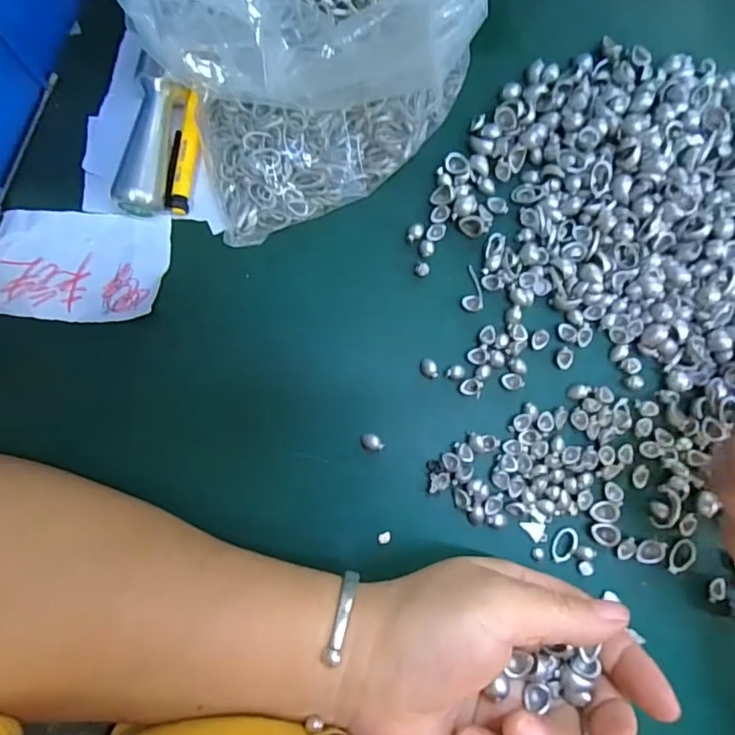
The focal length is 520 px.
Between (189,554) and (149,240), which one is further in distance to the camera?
(149,240)

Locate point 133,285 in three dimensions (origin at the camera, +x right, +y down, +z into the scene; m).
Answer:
(-0.108, -0.038, 0.239)

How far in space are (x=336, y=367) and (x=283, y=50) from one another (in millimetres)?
143

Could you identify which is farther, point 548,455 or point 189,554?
point 548,455

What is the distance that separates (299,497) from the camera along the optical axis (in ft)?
0.776

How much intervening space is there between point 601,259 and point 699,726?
228mm

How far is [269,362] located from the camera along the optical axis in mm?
245

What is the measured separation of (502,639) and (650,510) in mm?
118

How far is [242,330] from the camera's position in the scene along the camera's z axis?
244 millimetres

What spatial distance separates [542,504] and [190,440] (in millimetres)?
166

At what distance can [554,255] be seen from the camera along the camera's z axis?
259mm

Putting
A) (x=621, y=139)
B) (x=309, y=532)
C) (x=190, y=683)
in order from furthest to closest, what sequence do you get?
1. (x=621, y=139)
2. (x=309, y=532)
3. (x=190, y=683)

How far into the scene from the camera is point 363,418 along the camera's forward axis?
0.811 ft

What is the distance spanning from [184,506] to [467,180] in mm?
205

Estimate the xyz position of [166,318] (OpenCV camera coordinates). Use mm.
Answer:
(-92, -22, 236)

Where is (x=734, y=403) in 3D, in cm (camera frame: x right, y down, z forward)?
(17.9, 1.8, 25.3)

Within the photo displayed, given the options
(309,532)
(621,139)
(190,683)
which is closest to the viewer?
(190,683)

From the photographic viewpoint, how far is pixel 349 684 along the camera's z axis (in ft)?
0.607

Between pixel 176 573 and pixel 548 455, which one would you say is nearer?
pixel 176 573

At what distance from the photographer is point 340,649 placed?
0.608 ft

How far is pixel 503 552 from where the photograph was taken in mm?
245

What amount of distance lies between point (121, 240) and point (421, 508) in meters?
0.190

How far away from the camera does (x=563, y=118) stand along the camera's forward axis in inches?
10.50
